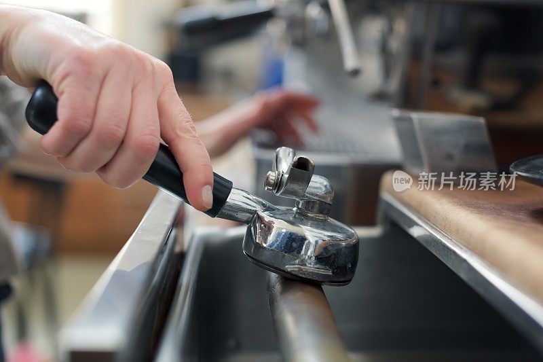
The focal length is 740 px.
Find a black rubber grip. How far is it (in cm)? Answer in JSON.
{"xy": [158, 168], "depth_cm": 40.8}
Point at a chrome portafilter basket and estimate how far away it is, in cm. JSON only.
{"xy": [265, 221], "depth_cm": 42.4}
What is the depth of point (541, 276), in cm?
34.5
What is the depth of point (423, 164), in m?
0.523
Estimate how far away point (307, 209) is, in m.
0.439
